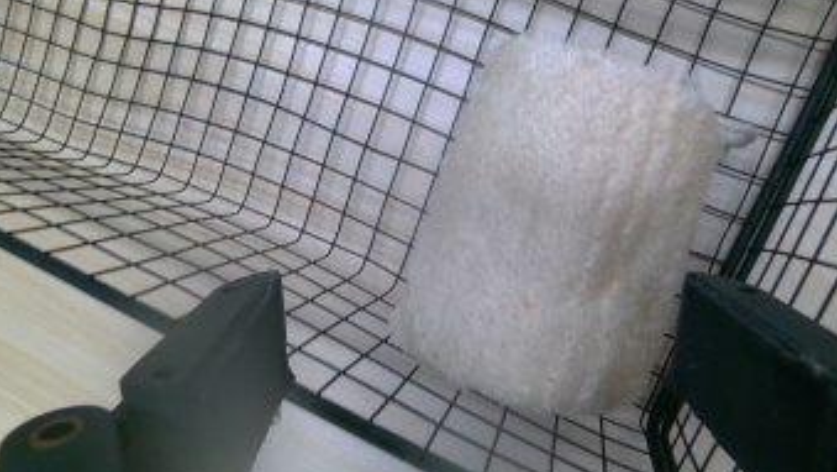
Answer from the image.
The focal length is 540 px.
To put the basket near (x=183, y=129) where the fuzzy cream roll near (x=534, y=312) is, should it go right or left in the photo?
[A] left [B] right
B
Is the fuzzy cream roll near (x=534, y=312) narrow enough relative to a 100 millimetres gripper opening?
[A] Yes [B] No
A
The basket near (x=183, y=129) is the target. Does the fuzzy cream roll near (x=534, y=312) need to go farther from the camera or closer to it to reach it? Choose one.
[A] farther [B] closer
A
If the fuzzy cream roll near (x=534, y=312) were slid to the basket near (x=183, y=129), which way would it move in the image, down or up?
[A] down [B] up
B
